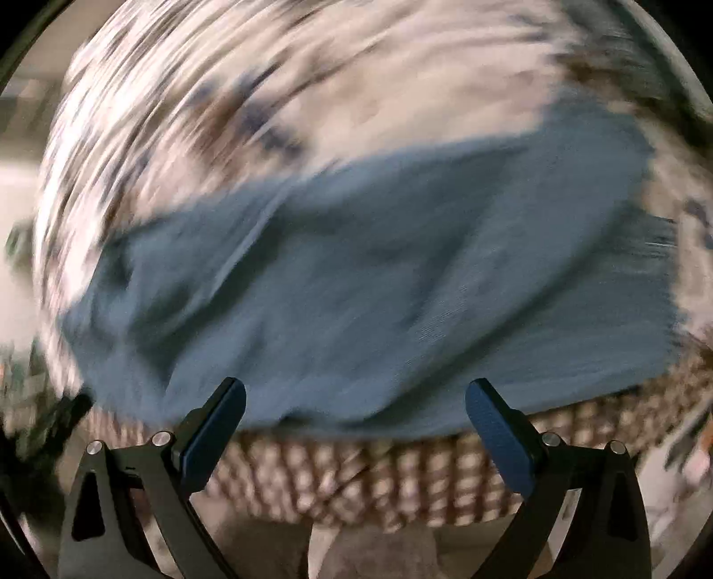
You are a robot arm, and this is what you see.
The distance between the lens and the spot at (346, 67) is 0.120 meters.
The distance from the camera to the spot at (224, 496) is 0.184 meters.
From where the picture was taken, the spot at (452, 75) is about 0.107 meters away.
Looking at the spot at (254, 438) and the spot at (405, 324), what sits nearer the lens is the spot at (405, 324).
